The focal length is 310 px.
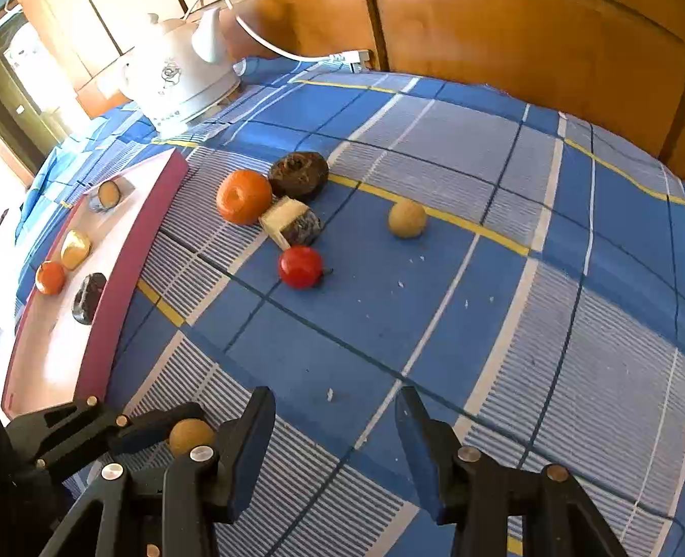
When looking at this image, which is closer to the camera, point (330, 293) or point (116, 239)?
point (330, 293)

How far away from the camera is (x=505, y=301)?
16.2 centimetres

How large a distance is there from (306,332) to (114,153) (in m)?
0.513

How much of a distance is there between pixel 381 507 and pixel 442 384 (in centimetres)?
6.9

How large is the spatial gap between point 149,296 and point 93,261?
128 mm

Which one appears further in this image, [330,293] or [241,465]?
[330,293]

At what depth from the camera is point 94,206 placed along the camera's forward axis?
28.3 cm

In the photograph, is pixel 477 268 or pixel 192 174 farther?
pixel 192 174

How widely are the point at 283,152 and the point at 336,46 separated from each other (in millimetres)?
248

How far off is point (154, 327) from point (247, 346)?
81 mm

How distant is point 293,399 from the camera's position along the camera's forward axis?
0.507 ft

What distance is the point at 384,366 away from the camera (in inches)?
6.16

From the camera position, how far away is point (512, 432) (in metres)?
0.124

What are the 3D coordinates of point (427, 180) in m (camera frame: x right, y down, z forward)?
(0.063, -0.074, 0.221)

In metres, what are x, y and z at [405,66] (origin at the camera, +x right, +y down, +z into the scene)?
(0.086, -0.290, 0.348)

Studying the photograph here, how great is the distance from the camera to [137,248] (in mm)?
221

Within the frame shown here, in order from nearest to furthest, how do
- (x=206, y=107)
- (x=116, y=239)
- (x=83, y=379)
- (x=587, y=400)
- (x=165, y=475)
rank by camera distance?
(x=165, y=475) < (x=587, y=400) < (x=83, y=379) < (x=116, y=239) < (x=206, y=107)

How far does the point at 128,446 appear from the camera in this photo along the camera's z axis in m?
0.121

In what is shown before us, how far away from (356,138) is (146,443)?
0.923ft

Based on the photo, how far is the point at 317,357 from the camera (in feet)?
0.543

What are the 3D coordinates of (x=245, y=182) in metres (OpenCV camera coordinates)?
(-0.067, -0.068, 0.205)

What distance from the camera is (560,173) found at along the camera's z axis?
0.204m

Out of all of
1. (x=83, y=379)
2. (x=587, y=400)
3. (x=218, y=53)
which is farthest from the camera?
(x=218, y=53)
